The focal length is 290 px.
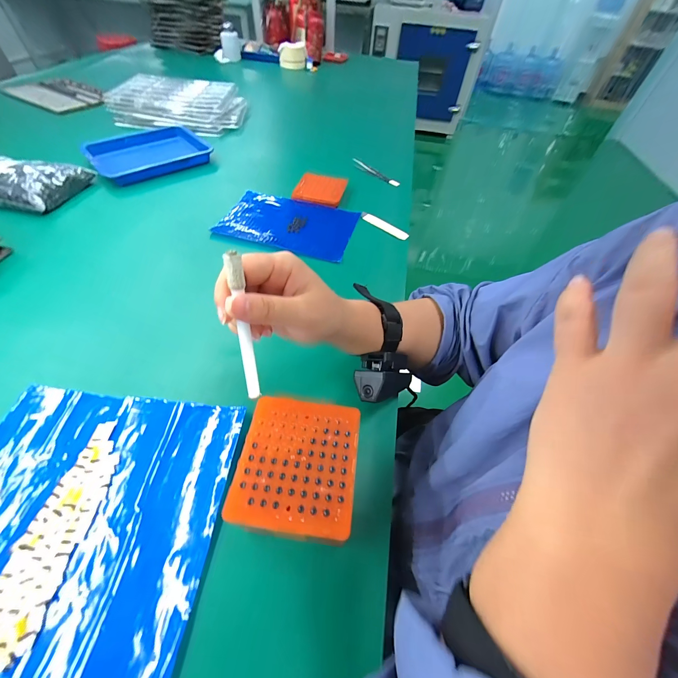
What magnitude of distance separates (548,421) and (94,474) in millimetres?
345

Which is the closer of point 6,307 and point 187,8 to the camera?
point 6,307

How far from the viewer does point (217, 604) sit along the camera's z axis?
0.694ft

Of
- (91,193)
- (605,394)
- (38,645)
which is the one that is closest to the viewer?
(605,394)

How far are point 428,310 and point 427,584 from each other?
24.9 cm

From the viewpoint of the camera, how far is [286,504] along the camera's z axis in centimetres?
19.6

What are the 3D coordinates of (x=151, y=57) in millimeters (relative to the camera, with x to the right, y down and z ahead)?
(-723, -1088, 1134)

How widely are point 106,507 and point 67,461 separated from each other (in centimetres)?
6.1

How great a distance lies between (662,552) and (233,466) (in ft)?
0.874

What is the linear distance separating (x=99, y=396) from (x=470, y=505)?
1.202ft

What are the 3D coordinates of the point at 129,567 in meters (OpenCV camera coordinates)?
(-0.161, 0.176, 0.225)

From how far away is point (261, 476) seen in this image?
0.205 meters

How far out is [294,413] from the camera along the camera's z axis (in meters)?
0.236

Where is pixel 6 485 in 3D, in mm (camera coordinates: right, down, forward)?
(-285, 126, 251)

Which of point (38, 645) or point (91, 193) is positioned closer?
point (38, 645)

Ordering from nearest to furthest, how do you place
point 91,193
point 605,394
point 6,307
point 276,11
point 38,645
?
point 605,394
point 38,645
point 6,307
point 91,193
point 276,11

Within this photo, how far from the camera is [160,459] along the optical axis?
0.894 feet

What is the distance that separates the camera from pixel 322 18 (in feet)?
3.489

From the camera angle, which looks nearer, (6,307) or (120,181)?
(6,307)

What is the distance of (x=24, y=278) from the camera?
1.371ft

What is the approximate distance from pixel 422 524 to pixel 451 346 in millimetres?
179

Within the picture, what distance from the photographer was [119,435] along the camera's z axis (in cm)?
28.0

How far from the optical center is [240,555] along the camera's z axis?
227 millimetres
